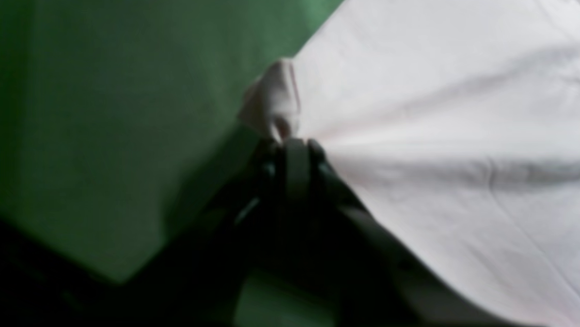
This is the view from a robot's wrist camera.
Distance of the spot at (14, 24) from the lens, in inches? Round it.
6 in
Distance of the spot at (501, 141) from the lens, in inches? Round it.
9 in
Distance of the spot at (247, 119) from the lens, in inches? Round it.
7 in
Distance of the spot at (166, 34) from the lens, in inches? Round it.
7 in
